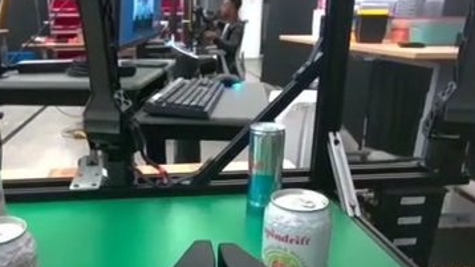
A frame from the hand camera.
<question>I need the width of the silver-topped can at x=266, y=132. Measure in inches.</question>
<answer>2.0</answer>
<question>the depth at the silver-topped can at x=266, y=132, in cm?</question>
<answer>63.7</answer>
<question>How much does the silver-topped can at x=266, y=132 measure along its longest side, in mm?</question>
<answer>133</answer>
